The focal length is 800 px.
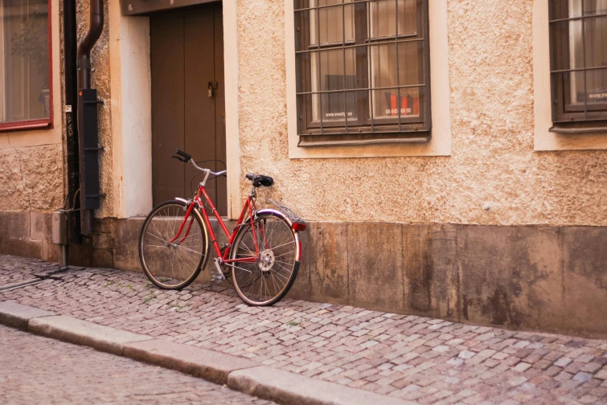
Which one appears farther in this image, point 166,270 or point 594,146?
point 166,270

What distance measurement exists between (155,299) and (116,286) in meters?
0.74

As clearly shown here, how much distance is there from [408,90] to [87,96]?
12.5ft

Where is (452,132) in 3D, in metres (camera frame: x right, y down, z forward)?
(1.14, -0.54, 6.14)

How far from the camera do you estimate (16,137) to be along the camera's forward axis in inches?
393

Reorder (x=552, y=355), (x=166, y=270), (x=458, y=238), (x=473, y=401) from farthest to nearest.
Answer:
(x=166, y=270)
(x=458, y=238)
(x=552, y=355)
(x=473, y=401)

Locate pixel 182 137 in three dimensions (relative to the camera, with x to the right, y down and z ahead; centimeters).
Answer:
(-131, -70, 867)

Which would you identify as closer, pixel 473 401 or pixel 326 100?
pixel 473 401

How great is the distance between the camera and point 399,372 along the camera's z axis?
489cm

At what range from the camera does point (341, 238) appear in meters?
6.68

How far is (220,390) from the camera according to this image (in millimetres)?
4887

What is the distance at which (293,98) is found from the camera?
700 cm

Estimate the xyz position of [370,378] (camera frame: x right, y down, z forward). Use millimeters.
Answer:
(399, 1056, 4781)

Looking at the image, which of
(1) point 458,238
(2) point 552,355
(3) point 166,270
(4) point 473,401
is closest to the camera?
(4) point 473,401

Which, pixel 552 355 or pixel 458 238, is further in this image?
pixel 458 238

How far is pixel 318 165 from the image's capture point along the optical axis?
686cm

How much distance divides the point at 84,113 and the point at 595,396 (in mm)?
6063

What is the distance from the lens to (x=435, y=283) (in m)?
6.15

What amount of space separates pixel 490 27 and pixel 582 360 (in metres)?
2.49

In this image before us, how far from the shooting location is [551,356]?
16.8 feet

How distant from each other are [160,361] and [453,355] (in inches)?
77.7

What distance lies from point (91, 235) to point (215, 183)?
166cm

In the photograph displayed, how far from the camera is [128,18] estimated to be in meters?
8.64
